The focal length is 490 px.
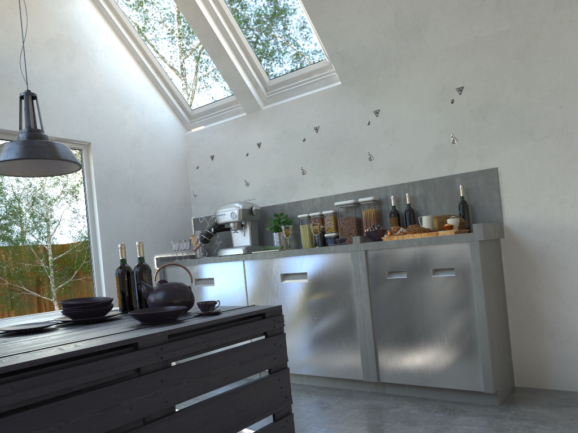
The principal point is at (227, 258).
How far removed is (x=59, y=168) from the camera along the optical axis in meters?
2.51

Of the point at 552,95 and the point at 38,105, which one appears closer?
the point at 38,105

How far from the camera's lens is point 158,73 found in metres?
4.82

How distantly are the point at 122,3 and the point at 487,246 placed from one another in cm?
361

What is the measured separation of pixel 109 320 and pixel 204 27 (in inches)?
114

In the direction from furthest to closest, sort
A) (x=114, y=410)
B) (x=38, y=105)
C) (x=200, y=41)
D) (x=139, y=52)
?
(x=139, y=52), (x=200, y=41), (x=38, y=105), (x=114, y=410)

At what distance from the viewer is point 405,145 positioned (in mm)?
3694

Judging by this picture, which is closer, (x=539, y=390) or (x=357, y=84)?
(x=539, y=390)

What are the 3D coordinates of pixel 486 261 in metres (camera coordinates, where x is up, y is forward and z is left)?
(-0.02, 2.99, -1.57)

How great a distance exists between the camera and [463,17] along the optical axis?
3.27m

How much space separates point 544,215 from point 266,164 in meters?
2.23

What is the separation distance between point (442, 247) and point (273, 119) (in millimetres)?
2033

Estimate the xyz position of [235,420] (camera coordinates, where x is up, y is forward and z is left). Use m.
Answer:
(-0.62, 1.87, -0.02)

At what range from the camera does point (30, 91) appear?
7.62ft

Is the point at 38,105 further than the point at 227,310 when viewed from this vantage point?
Yes

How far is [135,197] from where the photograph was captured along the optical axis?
180 inches

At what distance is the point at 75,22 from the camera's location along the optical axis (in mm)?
4227

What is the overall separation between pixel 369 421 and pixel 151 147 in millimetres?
3176

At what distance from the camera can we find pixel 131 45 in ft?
15.1

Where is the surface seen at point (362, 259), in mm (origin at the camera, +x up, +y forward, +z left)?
(-7, 3361, -917)

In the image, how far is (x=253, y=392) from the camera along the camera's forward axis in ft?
6.45

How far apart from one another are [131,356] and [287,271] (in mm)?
2398

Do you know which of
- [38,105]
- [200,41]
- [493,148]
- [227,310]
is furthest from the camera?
[200,41]
